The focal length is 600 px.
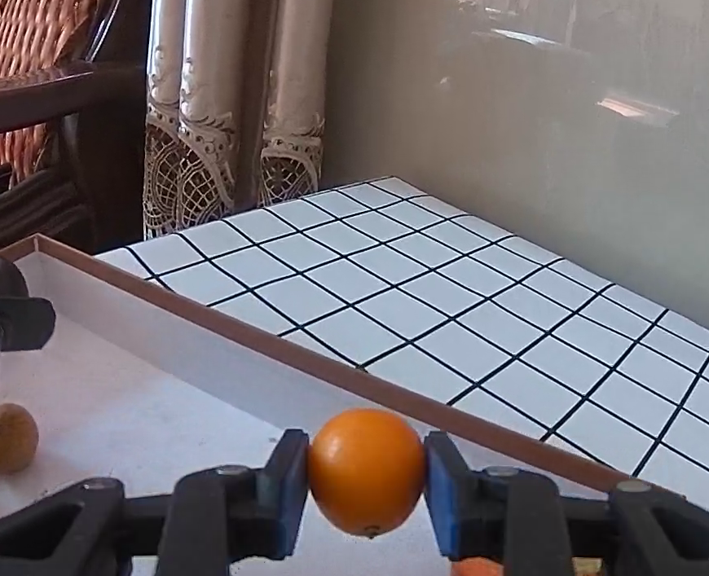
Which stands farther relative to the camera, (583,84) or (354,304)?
(583,84)

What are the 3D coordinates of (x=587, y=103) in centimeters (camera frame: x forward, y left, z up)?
(43.9, -18.3, 14.7)

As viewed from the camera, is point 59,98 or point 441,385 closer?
point 441,385

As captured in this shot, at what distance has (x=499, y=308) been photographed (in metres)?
0.381

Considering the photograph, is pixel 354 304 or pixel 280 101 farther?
pixel 280 101

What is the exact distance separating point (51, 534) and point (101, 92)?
0.646 m

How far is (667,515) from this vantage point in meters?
0.077

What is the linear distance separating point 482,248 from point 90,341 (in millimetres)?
289

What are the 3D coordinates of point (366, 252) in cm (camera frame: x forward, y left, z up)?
(42.9, -0.8, 2.5)

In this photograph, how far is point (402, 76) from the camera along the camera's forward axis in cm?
55.8

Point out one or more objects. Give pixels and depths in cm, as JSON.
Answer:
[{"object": "tan longan", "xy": [9, 437], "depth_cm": 20.6}, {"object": "checked tablecloth", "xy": [464, 287], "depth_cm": 39.9}, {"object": "small orange kumquat", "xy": [367, 472], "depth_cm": 12.7}]

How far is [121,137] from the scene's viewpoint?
26.08 inches

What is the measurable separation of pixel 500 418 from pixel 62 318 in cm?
23.6

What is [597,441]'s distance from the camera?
0.279 metres

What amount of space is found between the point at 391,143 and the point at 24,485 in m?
0.470

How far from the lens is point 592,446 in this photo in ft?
0.905

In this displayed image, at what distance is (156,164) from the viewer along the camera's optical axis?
2.017 feet

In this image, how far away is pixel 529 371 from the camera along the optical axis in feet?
1.068
